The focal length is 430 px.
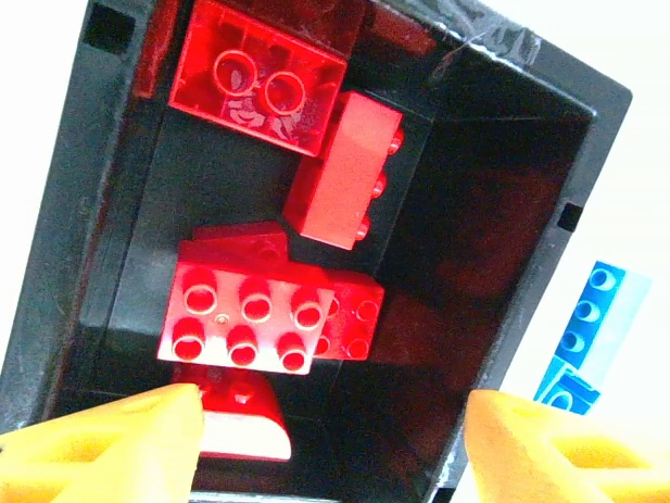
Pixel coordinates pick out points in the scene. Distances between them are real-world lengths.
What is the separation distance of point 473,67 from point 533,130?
3.0 centimetres

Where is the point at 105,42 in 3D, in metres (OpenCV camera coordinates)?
(-0.039, -0.036, 0.072)

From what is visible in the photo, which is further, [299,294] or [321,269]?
[321,269]

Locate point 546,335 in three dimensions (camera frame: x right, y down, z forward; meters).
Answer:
(0.060, 0.024, 0.121)

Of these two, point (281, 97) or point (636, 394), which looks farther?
point (636, 394)

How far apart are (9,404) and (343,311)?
105 millimetres

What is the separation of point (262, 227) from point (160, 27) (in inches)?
3.16

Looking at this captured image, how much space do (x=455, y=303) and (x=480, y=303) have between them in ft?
0.036

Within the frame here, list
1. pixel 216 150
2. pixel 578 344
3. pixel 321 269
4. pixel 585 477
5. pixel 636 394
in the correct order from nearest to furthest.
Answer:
1. pixel 585 477
2. pixel 216 150
3. pixel 321 269
4. pixel 578 344
5. pixel 636 394

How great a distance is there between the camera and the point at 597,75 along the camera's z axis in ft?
0.341

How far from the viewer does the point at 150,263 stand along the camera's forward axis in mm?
156

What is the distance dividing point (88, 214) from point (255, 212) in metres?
0.087

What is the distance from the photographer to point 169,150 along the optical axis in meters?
0.148

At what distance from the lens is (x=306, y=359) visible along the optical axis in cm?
14.3

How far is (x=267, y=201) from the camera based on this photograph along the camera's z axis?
163 mm

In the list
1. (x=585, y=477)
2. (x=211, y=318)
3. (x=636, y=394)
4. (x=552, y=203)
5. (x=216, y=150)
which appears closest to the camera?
(x=585, y=477)

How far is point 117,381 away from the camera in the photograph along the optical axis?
16.4cm

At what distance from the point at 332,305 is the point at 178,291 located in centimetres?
5.7

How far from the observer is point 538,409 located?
80mm

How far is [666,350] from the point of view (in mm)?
258

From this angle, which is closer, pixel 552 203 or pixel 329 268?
pixel 552 203

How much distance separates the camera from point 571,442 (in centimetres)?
7.1

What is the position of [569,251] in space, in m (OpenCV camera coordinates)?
(0.064, 0.000, 0.116)
